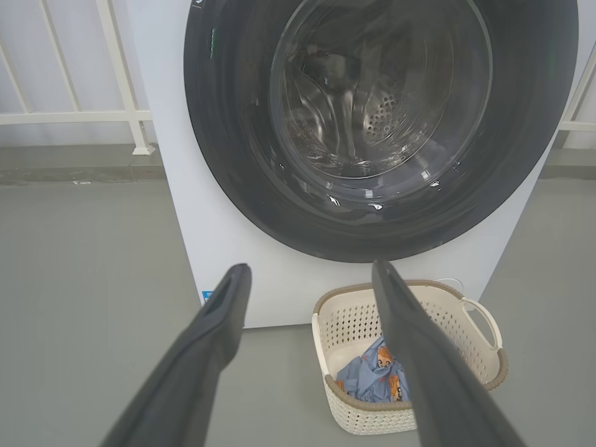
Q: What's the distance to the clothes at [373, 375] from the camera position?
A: I'd estimate 18.8 inches.
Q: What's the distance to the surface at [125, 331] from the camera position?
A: I'd estimate 24.9 inches.
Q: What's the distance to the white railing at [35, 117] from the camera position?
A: I'd estimate 40.9 inches.
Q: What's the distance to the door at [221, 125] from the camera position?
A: I'd estimate 14.5 inches.
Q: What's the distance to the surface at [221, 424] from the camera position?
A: I'd estimate 19.3 inches.
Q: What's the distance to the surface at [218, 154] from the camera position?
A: I'd estimate 15.1 inches.
